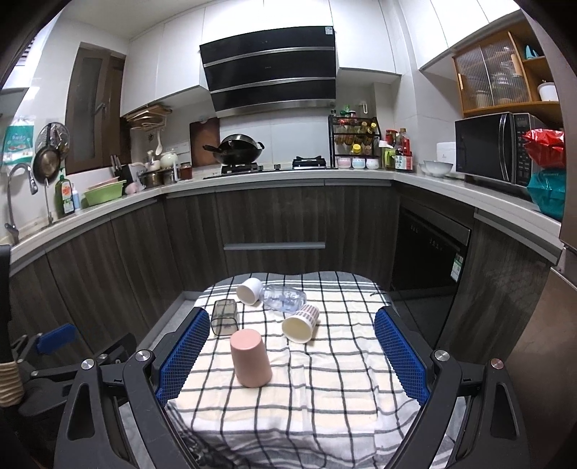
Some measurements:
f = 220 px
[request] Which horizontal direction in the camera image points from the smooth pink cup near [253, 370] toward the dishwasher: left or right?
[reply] right
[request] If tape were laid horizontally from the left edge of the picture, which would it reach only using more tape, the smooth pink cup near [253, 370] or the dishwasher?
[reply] the dishwasher
